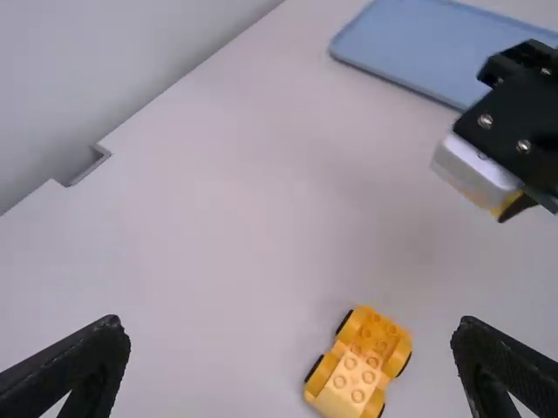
> real length of the held block? Tell me briefly.
Roughly 4.1 centimeters at its longest.
